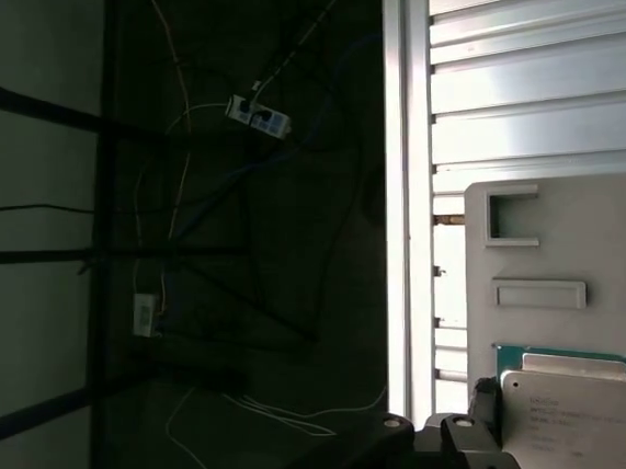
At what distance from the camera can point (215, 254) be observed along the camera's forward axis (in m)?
1.372

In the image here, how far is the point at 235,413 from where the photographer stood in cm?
131.1

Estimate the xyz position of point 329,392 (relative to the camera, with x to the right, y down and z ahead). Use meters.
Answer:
(0.044, 0.425, 1.167)

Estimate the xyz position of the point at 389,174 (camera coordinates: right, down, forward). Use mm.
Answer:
(58, -45, 331)

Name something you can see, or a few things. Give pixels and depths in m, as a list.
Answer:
- cpu (580, 415): 0.137 m
- grey tray (578, 240): 0.278 m

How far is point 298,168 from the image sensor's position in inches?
48.53

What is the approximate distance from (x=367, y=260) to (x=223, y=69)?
76.2cm

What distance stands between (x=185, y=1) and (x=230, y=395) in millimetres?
1289

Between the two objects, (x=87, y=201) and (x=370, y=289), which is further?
(x=87, y=201)

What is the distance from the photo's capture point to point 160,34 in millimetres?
1488

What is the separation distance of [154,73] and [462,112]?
1435mm

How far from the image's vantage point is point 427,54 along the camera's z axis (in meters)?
0.326

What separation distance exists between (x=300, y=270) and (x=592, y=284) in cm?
97.4

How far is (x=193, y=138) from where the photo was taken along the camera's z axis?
1424mm

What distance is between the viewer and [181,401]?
4.627 feet

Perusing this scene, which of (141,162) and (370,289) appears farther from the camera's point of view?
(141,162)

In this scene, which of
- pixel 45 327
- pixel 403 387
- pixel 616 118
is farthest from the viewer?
pixel 45 327

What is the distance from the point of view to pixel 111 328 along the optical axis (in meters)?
1.564
